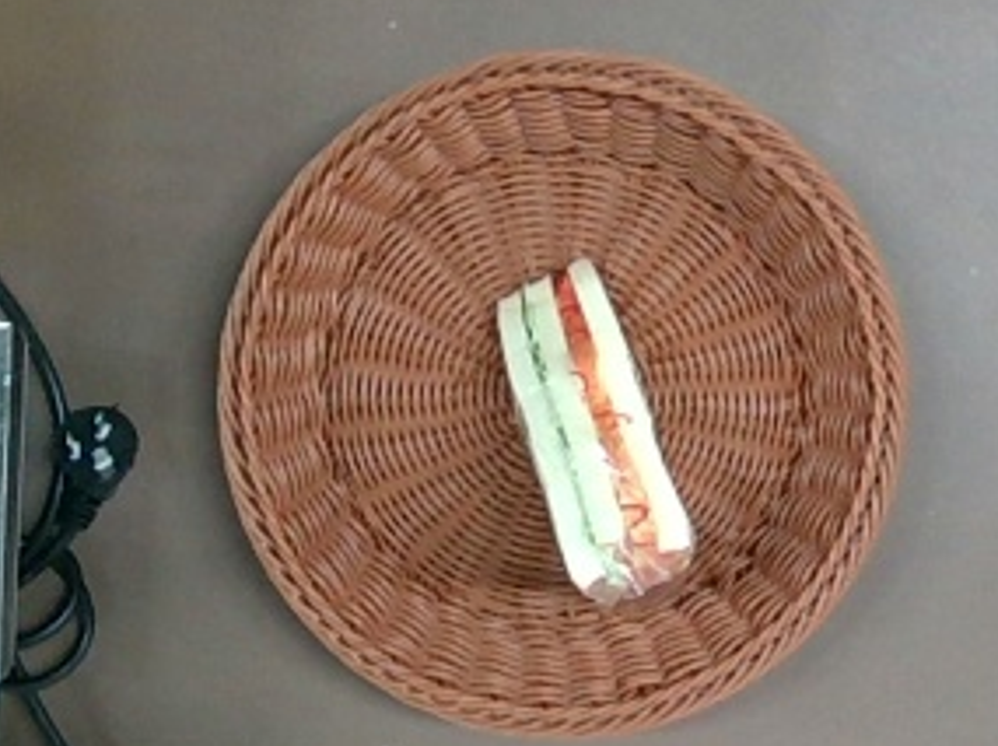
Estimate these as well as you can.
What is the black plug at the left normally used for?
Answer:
It is normally used to connect a device to a power outlet.
Not the length, the width: how wide is the white triangular sandwich @ [597, 436]? A rough figure will do. Tell me briefly.
Answer:
It measures about 2 in.
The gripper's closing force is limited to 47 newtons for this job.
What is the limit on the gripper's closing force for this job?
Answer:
The closing force is limited to 47 newtons.
Could you tell me the width of the reddish-brown woven basket @ [351, 394]? A rough figure will do. Tell me briefly.
Answer:
11 in
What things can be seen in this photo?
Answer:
A round wicker basket, a sandwich in clear wrapping, a black power cord with a plug, and part of a grey object at the left edge are in view.
Estimate the camera's range to the reddish-brown woven basket @ [351, 394]. A rough figure will do. Tell me briefly.
Answer:
The camera is 24 in from the reddish-brown woven basket @ [351, 394].
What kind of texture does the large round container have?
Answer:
It has a woven wicker texture with strands radiating out from the middle.
